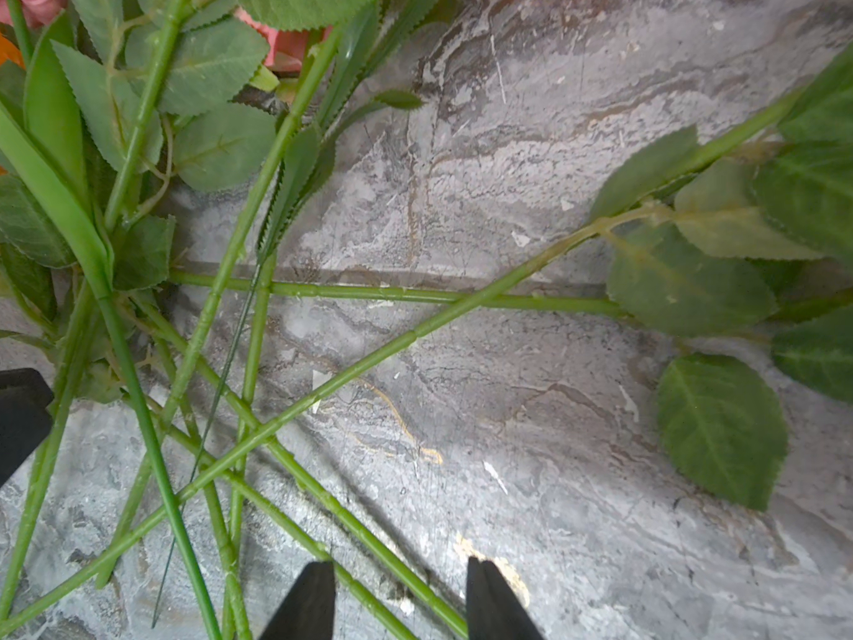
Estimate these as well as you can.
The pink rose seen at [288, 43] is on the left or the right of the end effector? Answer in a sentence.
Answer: Measured against the claw, the pink rose seen at [288, 43] lies left.
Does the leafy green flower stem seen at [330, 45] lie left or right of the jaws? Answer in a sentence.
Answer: To center on the leafy green flower stem seen at [330, 45], the arm must translate left.
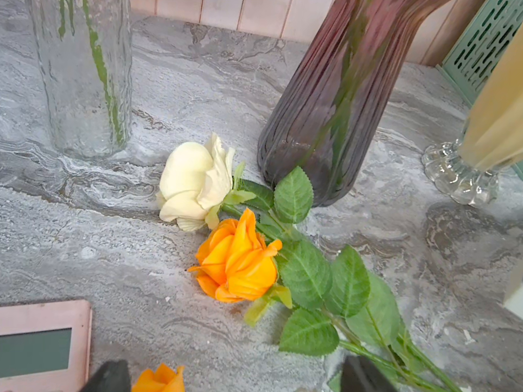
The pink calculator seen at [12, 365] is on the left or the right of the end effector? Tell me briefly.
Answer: Measured against the claw, the pink calculator lies left.
